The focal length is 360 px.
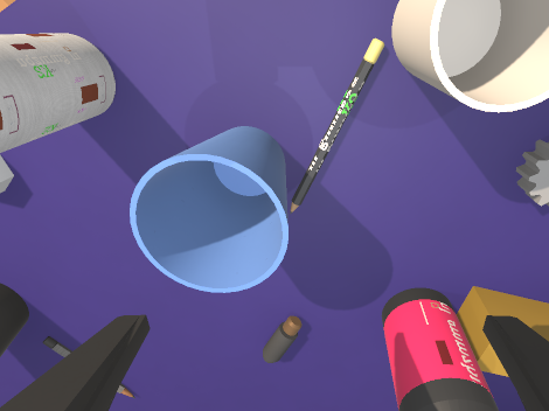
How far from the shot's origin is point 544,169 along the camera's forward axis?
8.66 inches

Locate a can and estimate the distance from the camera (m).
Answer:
[9, 92], 0.171 m

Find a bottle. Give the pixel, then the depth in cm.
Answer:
(442, 390), 21.3 cm

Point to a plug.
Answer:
(282, 340)

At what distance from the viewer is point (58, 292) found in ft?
1.156

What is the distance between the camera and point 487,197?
0.253 m

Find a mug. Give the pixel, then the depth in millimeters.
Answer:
(502, 13), 196 millimeters

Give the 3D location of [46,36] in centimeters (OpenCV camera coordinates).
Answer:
(-12.8, -9.5, 21.5)

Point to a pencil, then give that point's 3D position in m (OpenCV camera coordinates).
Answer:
(338, 120), at (0.044, -0.057, 0.236)

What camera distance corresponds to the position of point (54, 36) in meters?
0.221

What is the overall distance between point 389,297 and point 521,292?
111 mm

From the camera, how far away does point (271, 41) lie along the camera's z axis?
0.748 feet

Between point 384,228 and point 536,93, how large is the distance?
153 mm

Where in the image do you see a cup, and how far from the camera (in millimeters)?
[215,211], 249 millimeters

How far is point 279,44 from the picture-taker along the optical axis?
228 millimetres

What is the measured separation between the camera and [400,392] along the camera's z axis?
0.780 feet

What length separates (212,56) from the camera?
23.8cm

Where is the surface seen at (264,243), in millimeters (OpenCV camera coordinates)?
(-5, 23, 214)
